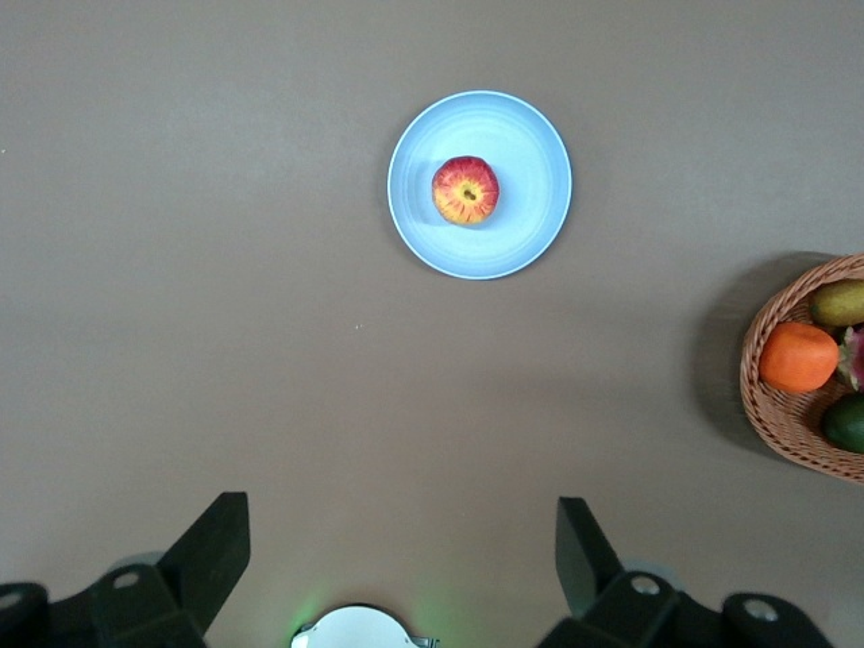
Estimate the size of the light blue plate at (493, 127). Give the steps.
Actual size ≈ 19.9 cm
Opposite edges: (479, 91), (479, 278)
Apparent size = 278 - 91 = 187 px
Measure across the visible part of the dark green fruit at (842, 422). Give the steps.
Actual size ≈ 5.8 cm
Opposite edges: (842, 397), (842, 448)
Apparent size = 448 - 397 = 51 px
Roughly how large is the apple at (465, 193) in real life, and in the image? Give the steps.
Actual size ≈ 6.7 cm
Opposite edges: (465, 157), (465, 224)
Apparent size = 224 - 157 = 67 px
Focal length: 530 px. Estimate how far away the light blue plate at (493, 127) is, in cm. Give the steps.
Depth = focal length · actual size / apparent size = 530 · 19.9 / 187 = 56.4 cm
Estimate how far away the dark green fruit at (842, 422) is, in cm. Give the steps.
Depth = focal length · actual size / apparent size = 530 · 5.8 / 51 = 60.3 cm
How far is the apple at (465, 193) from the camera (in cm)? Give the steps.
Depth = focal length · actual size / apparent size = 530 · 6.7 / 67 = 53.0 cm
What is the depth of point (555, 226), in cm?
57.5
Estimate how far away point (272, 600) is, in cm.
71.9
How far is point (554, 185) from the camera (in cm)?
57.2
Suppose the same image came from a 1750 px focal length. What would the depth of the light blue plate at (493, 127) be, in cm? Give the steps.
Depth = focal length · actual size / apparent size = 1750 · 19.9 / 187 = 186.2 cm
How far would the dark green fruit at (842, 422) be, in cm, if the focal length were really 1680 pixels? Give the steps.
Depth = focal length · actual size / apparent size = 1680 · 5.8 / 51 = 191.1 cm
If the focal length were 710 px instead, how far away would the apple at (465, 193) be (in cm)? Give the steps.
Depth = focal length · actual size / apparent size = 710 · 6.7 / 67 = 71.0 cm
